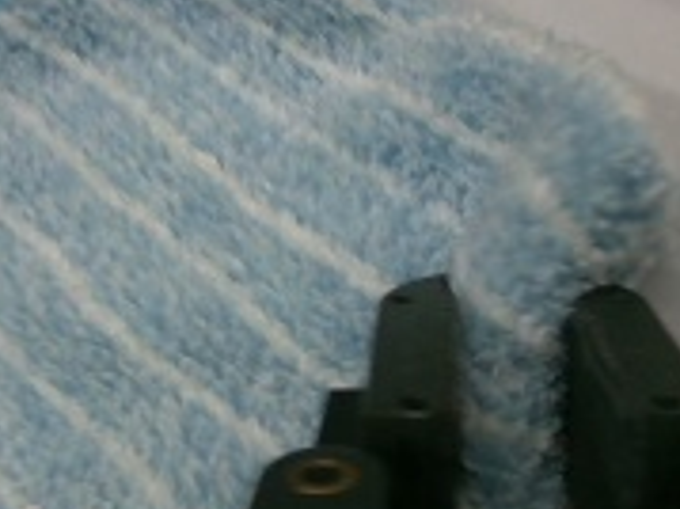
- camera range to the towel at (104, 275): 0.14m
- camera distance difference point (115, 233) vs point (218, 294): 0.02m
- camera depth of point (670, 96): 0.13m
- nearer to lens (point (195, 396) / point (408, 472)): Point (408, 472)
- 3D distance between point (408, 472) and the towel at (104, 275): 0.09m
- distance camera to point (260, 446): 0.11m
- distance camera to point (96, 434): 0.12m
